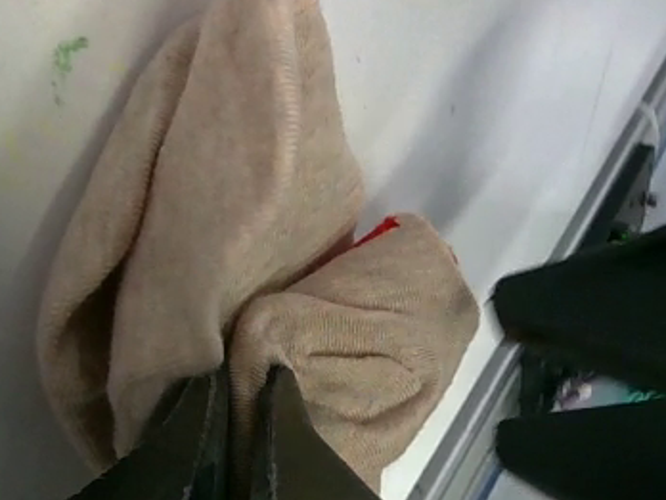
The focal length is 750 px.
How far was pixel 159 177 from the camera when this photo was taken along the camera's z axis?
0.116 metres

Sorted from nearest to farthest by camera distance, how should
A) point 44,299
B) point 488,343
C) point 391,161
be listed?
1. point 44,299
2. point 391,161
3. point 488,343

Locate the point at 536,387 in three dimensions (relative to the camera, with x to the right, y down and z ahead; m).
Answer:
(0.102, 0.070, 0.380)

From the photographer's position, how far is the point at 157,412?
125 millimetres

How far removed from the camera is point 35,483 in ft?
0.392

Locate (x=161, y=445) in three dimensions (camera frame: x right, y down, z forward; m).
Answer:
(-0.023, 0.026, 0.096)

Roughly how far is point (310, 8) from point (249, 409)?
0.065m

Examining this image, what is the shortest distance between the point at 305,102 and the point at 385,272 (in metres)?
0.040

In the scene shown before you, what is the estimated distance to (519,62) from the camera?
0.884ft

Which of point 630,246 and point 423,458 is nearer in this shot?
point 630,246

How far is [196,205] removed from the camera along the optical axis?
11.6 centimetres

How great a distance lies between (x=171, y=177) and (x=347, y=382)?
0.058 m

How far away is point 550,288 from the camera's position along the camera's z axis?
154 millimetres

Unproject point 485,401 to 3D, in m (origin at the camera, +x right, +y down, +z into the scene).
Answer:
(0.067, 0.067, 0.335)

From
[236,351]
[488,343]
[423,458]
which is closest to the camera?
[236,351]

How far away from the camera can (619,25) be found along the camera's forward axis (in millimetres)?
378

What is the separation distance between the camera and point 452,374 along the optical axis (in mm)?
169

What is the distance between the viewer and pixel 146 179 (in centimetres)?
11.5

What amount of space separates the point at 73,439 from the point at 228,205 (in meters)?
0.048

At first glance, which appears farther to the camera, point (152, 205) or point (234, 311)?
point (234, 311)

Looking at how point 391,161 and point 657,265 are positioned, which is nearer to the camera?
point 657,265

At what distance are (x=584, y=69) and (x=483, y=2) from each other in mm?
134
